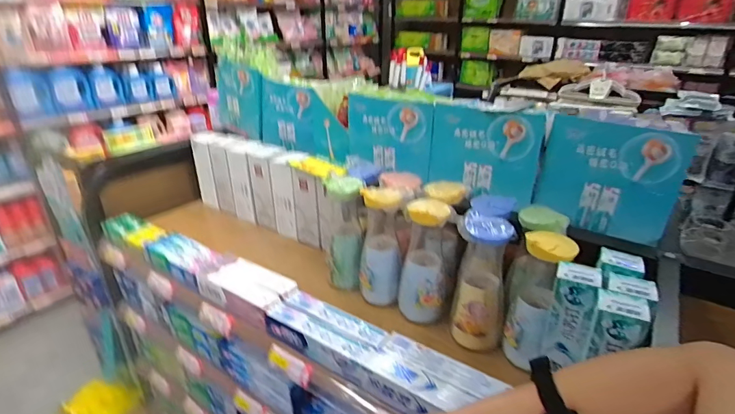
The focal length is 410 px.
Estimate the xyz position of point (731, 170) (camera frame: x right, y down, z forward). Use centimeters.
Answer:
(163.6, -16.4, 180.5)

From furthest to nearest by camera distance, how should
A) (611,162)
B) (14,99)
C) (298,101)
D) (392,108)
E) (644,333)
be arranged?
(14,99) → (298,101) → (392,108) → (611,162) → (644,333)

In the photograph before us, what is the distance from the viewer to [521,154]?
788mm

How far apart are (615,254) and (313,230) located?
26.17 inches

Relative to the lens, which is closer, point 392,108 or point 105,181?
point 392,108

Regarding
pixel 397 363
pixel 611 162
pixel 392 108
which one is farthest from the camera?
pixel 392 108

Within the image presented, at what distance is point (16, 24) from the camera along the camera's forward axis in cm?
213.8

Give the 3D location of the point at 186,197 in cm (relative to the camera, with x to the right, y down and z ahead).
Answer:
(-57.4, -3.1, 129.9)

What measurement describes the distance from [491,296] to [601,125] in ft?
1.16

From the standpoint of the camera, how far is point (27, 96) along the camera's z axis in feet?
7.37

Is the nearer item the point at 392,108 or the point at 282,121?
the point at 392,108

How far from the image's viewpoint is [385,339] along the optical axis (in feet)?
2.19

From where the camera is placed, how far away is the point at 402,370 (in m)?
0.61

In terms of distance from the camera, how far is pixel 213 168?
45.75 inches

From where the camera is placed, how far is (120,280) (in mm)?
1113

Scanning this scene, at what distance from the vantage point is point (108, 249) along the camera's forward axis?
1.06 meters

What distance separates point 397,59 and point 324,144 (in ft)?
5.91

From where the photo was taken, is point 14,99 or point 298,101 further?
point 14,99

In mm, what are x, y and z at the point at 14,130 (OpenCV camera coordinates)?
(-1906, -415, 2225)

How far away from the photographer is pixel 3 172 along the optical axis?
87.70 inches

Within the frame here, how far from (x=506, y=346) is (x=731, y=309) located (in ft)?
1.07

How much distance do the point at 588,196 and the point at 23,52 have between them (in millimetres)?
2785

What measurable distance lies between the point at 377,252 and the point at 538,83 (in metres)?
2.28
